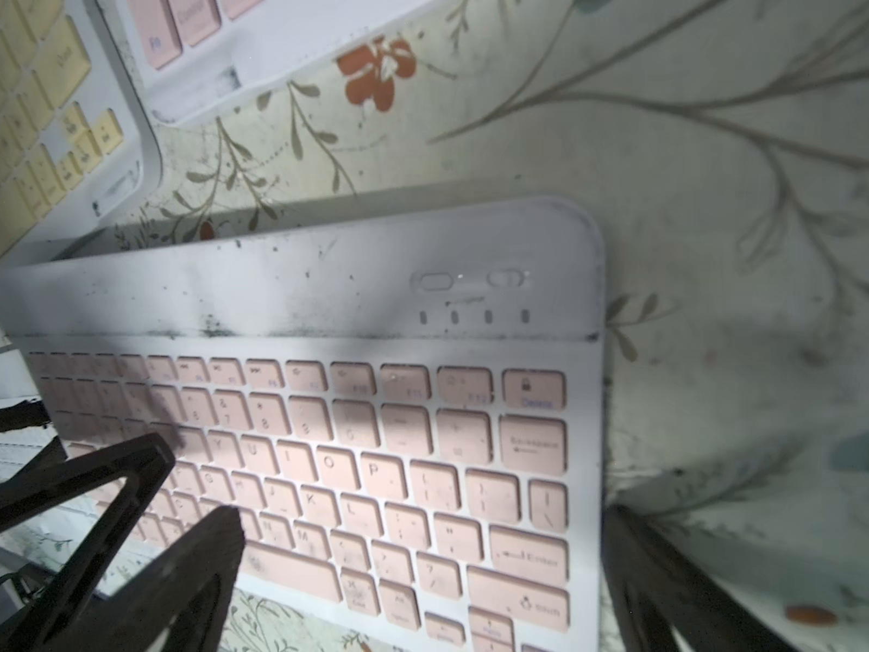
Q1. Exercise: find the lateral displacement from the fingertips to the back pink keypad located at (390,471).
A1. Left 1.0 centimetres.

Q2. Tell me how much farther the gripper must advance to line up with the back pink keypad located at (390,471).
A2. 1.4 centimetres.

